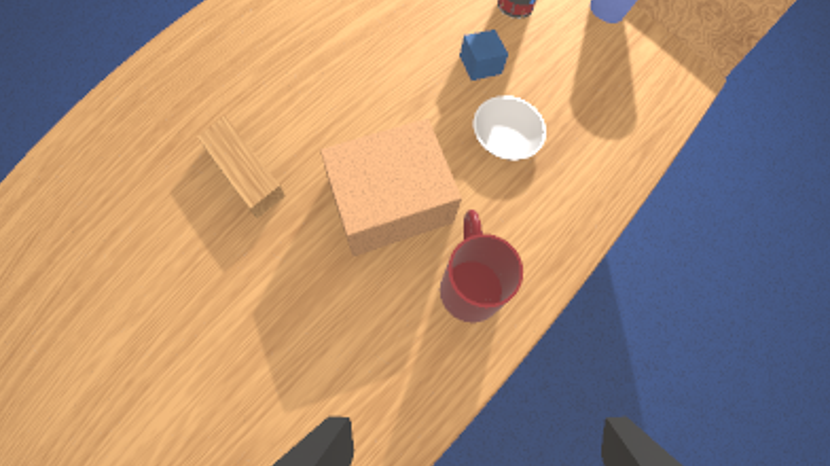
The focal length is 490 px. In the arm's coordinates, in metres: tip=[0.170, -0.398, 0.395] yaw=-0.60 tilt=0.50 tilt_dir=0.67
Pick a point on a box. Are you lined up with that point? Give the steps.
Box: at (390, 185)
Going straight down, the gripper lands at: (422, 410)
Offset right in the picture ≈ -0.039 m
Offset up in the picture ≈ 0.209 m
Picture right, in the arm's axes = (cos(yaw), sin(yaw)) = (cos(-0.60), sin(-0.60)) = (0.825, -0.565)
Picture up, in the arm's axes = (-sin(yaw), cos(yaw)) = (0.565, 0.825)
Move = offset right × picture right + offset up × picture up = -0.039 × (0.825, -0.565) + 0.209 × (0.565, 0.825) = (0.086, 0.194) m
Target = tip + move = (0.170, -0.398) + (0.086, 0.194) = (0.256, -0.204) m
Distance to move = √(0.086² + 0.194²) = 0.212 m
Lined up (within 0.02 m)? 0.212 ≥ 0.02, so no
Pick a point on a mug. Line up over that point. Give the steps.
Mug: at (479, 274)
Going straight down, the gripper lands at: (422, 410)
Offset right in the picture ≈ 0.057 m
Offset up in the picture ≈ 0.143 m
Picture right, in the arm's axes = (cos(yaw), sin(yaw)) = (cos(-0.60), sin(-0.60)) = (0.825, -0.565)
Picture up, in the arm's axes = (-sin(yaw), cos(yaw)) = (0.565, 0.825)
Move = offset right × picture right + offset up × picture up = 0.057 × (0.825, -0.565) + 0.143 × (0.565, 0.825) = (0.128, 0.086) m
Target = tip + move = (0.170, -0.398) + (0.128, 0.086) = (0.298, -0.312) m
Distance to move = √(0.128² + 0.086²) = 0.154 m
Lined up to begin with (within 0.02 m)? 0.154 ≥ 0.02, so no
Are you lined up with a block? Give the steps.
Block: at (242, 166)
Going straight down, the gripper lands at: (422, 410)
Offset right in the picture ≈ -0.206 m
Offset up in the picture ≈ 0.242 m
Picture right, in the arm's axes = (cos(yaw), sin(yaw)) = (cos(-0.60), sin(-0.60)) = (0.825, -0.565)
Picture up, in the arm's axes = (-sin(yaw), cos(yaw)) = (0.565, 0.825)
Move = offset right × picture right + offset up × picture up = -0.206 × (0.825, -0.565) + 0.242 × (0.565, 0.825) = (-0.033, 0.316) m
Target = tip + move = (0.170, -0.398) + (-0.033, 0.316) = (0.137, -0.082) m
Distance to move = √((-0.033)² + 0.316²) = 0.318 m
Lined up (within 0.02 m)? 0.318 ≥ 0.02, so no
